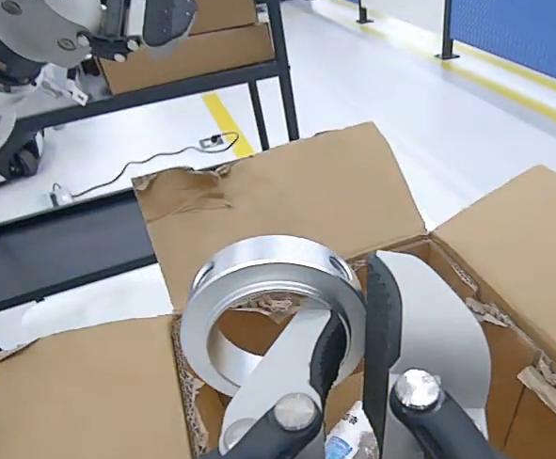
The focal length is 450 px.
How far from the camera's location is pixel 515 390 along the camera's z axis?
31.6 cm

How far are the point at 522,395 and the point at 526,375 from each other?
0.113 feet

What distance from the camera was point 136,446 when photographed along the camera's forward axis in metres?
0.278

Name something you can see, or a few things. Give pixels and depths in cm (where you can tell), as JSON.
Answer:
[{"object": "ring", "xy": [272, 316]}, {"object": "black shelf rack", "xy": [189, 81], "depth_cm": 82.5}]

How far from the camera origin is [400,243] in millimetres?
392

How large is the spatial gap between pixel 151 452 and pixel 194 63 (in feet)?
2.331

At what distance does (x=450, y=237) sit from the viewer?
1.220 feet

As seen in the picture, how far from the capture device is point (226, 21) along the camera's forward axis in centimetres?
84.5

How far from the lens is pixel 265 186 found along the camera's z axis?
16.39 inches

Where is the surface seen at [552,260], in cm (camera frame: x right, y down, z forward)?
(20.2, 2.5, 30.9)

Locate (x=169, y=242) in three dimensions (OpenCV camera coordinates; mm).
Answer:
(-88, 15, 395)

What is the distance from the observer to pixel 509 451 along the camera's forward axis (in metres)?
0.347

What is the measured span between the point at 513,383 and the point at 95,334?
1.030 ft

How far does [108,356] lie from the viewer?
13.32 inches

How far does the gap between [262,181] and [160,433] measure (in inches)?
8.63
